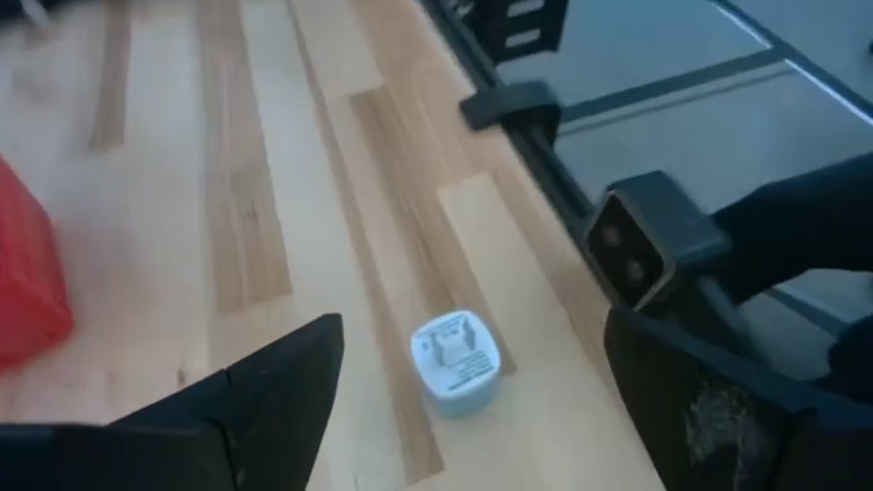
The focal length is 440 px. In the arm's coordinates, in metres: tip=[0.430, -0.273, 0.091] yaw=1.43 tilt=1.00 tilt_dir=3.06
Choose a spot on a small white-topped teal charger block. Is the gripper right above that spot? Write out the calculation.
Small white-topped teal charger block: at (453, 347)
Spot straight below the gripper: (483, 427)
Gap right in the picture ≈ -0.009 m
Gap up in the picture ≈ 0.019 m
Picture right, in the arm's axes = (cos(yaw), sin(yaw)) = (cos(1.43), sin(1.43)) = (0.140, 0.990)
Picture up, in the arm's axes = (-sin(yaw), cos(yaw)) = (-0.990, 0.140)
Move = gap right × picture right + gap up × picture up = -0.009 × (0.140, 0.990) + 0.019 × (-0.990, 0.140) = (-0.020, -0.006) m
New position = tip + move = (0.430, -0.273) + (-0.020, -0.006) = (0.410, -0.279) m
Length of the move = √((-0.020)² + (-0.006)²) = 0.021 m
Lined up (within 0.02 m)? 0.021 ≥ 0.02, so no
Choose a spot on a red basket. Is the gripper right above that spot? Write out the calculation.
Red basket: at (34, 308)
Spot straight below the gripper: (483, 427)
Gap right in the picture ≈ -0.188 m
Gap up in the picture ≈ 0.041 m
Picture right, in the arm's axes = (cos(yaw), sin(yaw)) = (cos(1.43), sin(1.43)) = (0.140, 0.990)
Picture up, in the arm's axes = (-sin(yaw), cos(yaw)) = (-0.990, 0.140)
Move = gap right × picture right + gap up × picture up = -0.188 × (0.140, 0.990) + 0.041 × (-0.990, 0.140) = (-0.067, -0.180) m
New position = tip + move = (0.430, -0.273) + (-0.067, -0.180) = (0.363, -0.453) m
Length of the move = √((-0.067)² + (-0.180)²) = 0.192 m
Lined up (within 0.02 m)? 0.192 ≥ 0.02, so no
